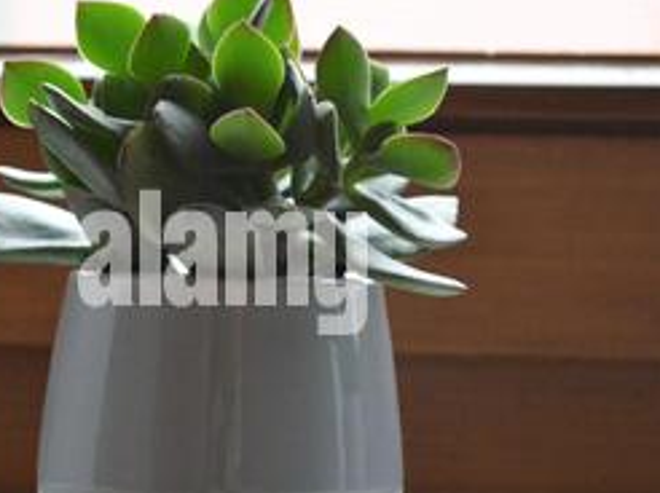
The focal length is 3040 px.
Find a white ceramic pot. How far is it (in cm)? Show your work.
Location: (221, 451)
Edges: (41, 446), (401, 459)
Span in the image = √((401 − 41)² + (459 − 446)²) = 360 px
Real span ≈ 11.7 cm
Depth = focal length × real span ÷ span in the image = 3040 × 11.7 ÷ 360 = 98.8 cm
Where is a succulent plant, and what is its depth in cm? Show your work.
Location: (221, 135)
Edges: (1, 108), (457, 151)
Span in the image = √((457 − 1)² + (151 − 108)²) = 458 px
Real span ≈ 15.0 cm
Depth = focal length × real span ÷ span in the image = 3040 × 15.0 ÷ 458 = 99.6 cm
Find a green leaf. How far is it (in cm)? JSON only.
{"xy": [17, 231], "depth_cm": 102.1}
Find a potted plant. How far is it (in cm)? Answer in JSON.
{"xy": [215, 371], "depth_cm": 98.6}
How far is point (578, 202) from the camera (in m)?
1.19
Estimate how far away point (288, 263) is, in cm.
99.7
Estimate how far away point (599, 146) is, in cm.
118.5
